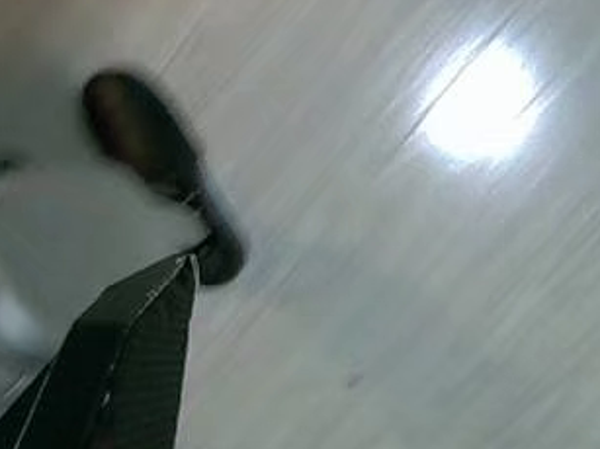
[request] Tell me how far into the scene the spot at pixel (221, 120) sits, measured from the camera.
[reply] ~59.2 centimeters.
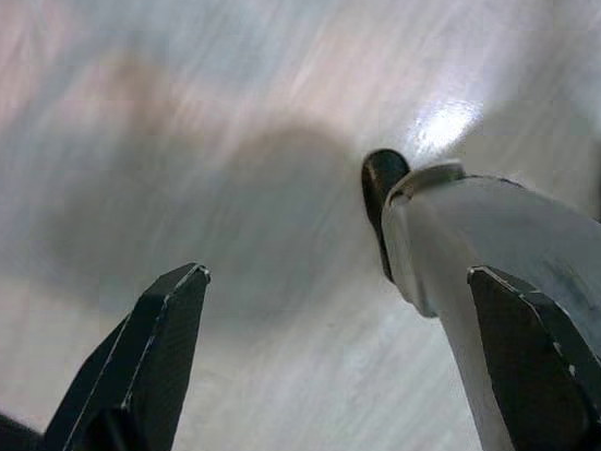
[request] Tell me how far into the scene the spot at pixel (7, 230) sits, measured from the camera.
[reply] ~62.0 centimeters.
